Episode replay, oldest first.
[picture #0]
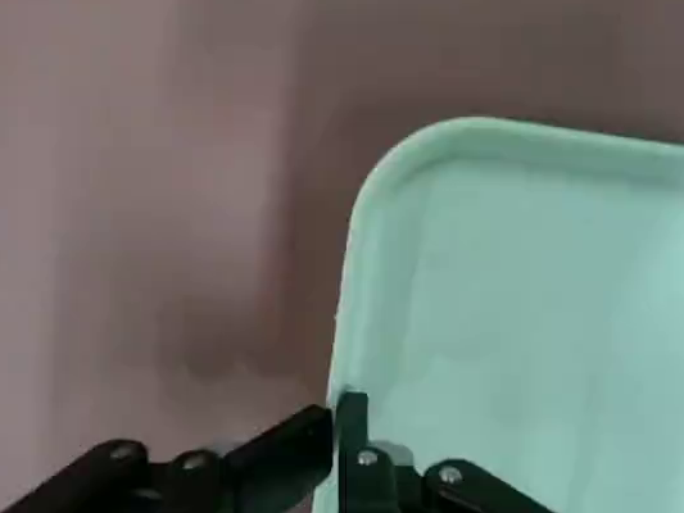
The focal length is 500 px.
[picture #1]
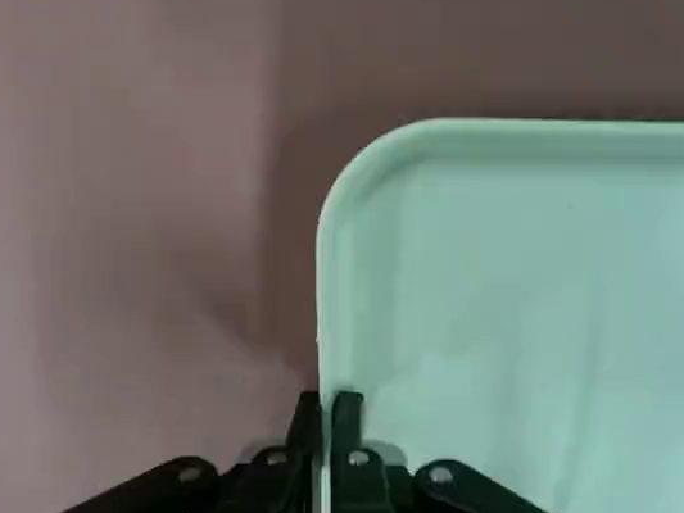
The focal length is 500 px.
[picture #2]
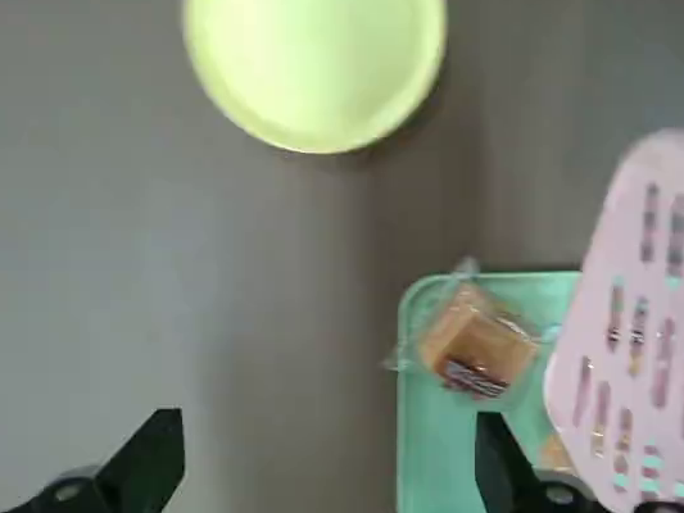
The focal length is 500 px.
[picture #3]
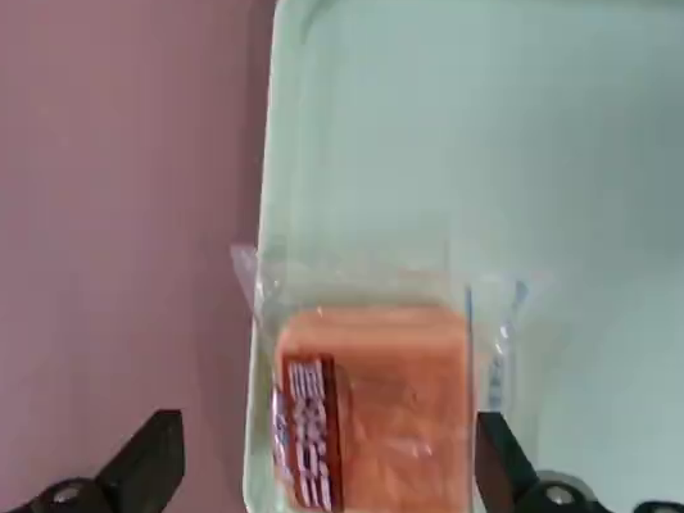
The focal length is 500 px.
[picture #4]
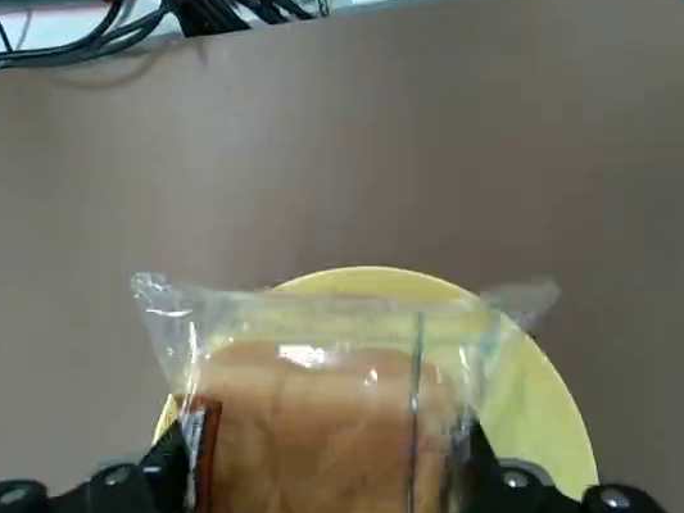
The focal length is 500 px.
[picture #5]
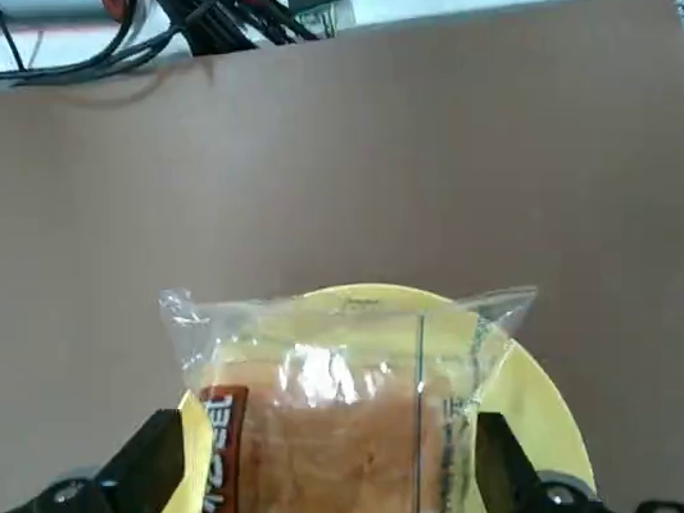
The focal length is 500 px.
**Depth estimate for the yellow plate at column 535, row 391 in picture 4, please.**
Roughly 21.0 centimeters.

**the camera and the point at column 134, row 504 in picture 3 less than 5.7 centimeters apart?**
No.

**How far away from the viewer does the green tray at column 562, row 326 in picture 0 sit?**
Roughly 14.5 centimeters.

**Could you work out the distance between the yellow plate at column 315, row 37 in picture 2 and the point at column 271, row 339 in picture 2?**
Roughly 24.9 centimeters.

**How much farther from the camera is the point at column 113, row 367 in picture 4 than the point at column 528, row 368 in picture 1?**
9.5 centimeters.

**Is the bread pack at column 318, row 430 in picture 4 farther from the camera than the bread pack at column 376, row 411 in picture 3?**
No.

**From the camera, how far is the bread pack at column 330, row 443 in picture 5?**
Roughly 14.8 centimeters.

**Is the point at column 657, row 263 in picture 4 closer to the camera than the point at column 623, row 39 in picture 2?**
Yes.

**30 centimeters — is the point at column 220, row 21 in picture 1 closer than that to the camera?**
Yes.

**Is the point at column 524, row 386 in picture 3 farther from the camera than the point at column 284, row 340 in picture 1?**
Yes.

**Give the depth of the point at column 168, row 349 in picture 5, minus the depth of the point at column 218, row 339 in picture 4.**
10.1 centimeters.

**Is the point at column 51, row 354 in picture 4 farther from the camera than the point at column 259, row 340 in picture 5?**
Yes.

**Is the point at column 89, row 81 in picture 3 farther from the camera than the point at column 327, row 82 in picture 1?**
Yes.

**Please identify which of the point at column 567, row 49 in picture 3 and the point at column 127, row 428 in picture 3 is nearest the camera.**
The point at column 567, row 49 in picture 3.

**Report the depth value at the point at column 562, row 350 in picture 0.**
Roughly 14.7 centimeters.

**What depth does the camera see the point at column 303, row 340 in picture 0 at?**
Roughly 16.0 centimeters.

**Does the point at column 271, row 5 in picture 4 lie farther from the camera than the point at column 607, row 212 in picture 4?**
Yes.

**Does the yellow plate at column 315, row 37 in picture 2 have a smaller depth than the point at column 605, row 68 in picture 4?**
No.

